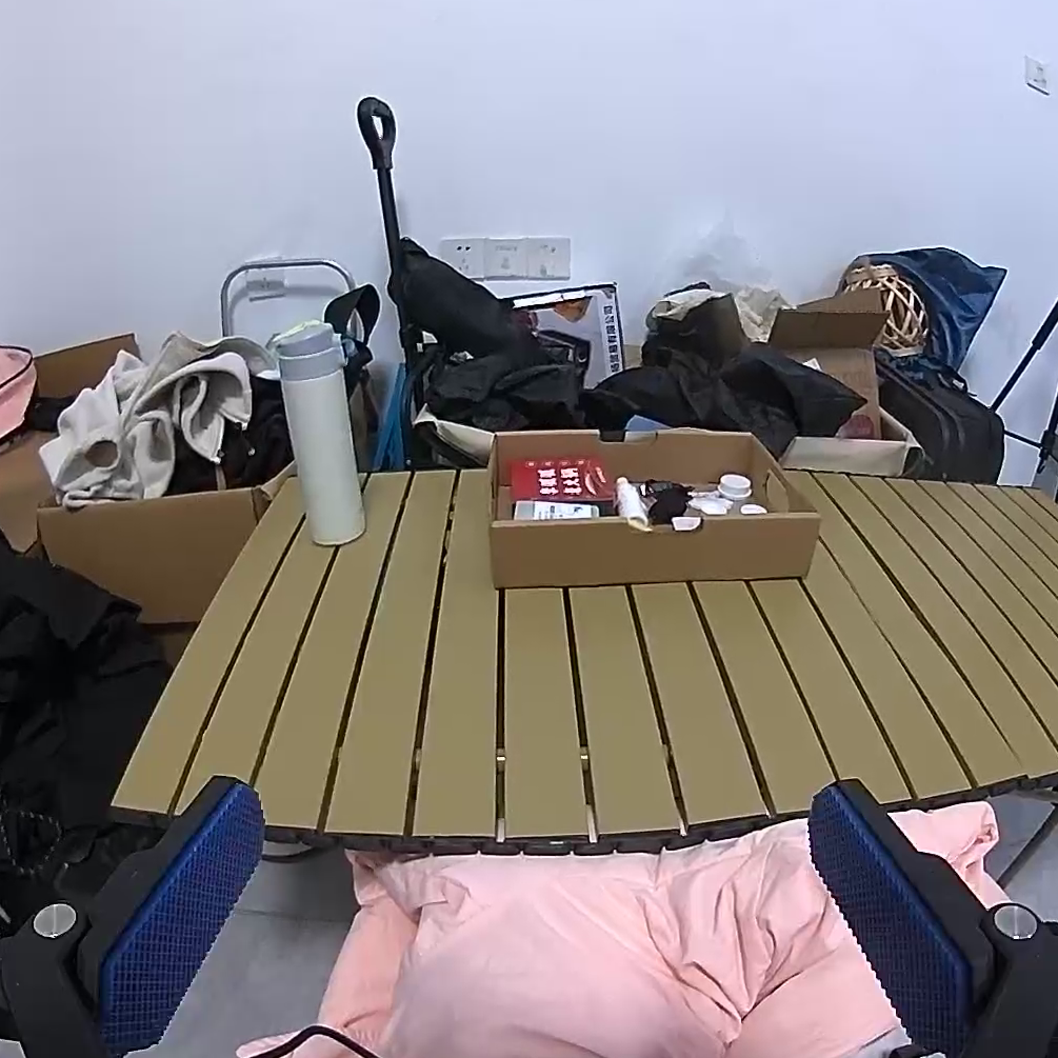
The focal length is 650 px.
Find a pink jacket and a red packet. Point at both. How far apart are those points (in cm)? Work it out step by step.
Pink jacket: at (698, 977), depth: about 28.2 cm
Red packet: at (535, 478), depth: about 68.5 cm
Difference across the image: about 33.0 cm
Depth difference = 68.5 - 28.2 = 40.3 cm
Total distance = sqrt(difference across the image^2 + depth difference^2) = sqrt(33.0^2 + 40.3^2) = 52.1 cm
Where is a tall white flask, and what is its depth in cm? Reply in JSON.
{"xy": [313, 360], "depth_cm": 54.0}
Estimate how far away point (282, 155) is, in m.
0.973
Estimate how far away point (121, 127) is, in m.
0.879
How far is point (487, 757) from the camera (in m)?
0.430
